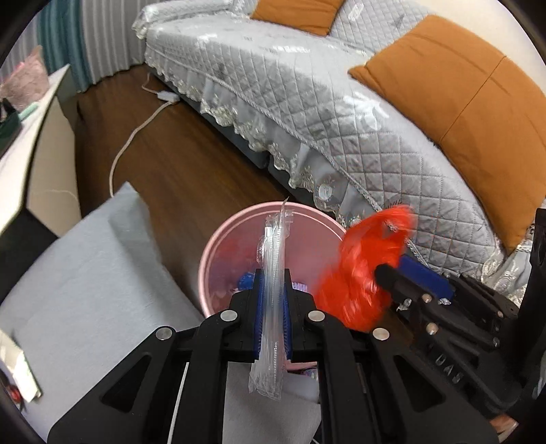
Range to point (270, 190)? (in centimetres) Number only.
69.3

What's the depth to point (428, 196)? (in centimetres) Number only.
27.8

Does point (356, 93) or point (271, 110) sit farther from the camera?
point (271, 110)

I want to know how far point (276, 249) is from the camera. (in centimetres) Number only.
12.3

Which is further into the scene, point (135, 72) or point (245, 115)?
point (135, 72)

